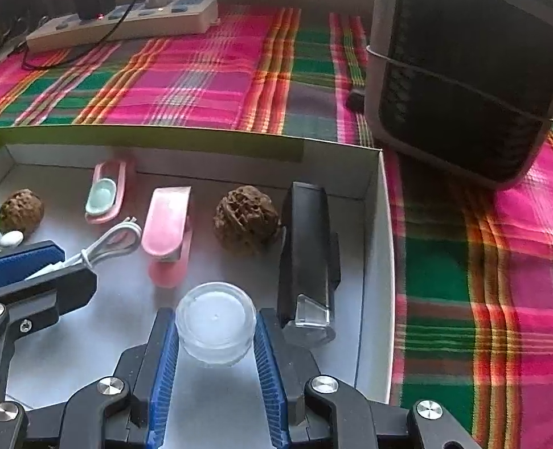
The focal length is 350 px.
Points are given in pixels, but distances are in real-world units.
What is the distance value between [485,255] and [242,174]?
0.141m

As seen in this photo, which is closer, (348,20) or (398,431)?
(398,431)

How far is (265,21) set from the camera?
361 millimetres

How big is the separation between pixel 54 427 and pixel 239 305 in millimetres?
71

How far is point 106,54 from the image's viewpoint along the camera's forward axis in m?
0.313

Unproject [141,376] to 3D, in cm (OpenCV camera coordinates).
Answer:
(-3.3, 3.9, 7.7)

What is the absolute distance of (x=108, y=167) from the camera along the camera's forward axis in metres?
0.166

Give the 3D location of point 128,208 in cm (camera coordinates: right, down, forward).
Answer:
(-7.8, -0.9, 17.5)

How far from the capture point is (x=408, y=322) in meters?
0.145

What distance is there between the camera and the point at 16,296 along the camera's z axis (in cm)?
9.3

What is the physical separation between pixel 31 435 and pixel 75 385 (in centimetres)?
7.1

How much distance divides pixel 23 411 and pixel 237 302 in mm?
76

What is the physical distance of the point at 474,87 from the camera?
15.1 centimetres

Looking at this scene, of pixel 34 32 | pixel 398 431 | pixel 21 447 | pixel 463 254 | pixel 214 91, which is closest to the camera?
pixel 21 447

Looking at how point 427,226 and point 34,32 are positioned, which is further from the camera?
point 34,32

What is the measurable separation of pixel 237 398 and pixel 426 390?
78 millimetres

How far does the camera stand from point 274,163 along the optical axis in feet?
0.573

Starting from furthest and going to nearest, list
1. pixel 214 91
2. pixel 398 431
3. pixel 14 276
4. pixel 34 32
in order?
pixel 34 32 > pixel 214 91 > pixel 14 276 > pixel 398 431

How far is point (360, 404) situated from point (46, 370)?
0.128m

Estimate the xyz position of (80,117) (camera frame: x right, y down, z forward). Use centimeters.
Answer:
(-15.0, -8.6, 23.3)

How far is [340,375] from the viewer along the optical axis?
0.128m

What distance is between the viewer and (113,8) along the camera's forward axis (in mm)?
354

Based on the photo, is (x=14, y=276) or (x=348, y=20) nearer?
(x=14, y=276)
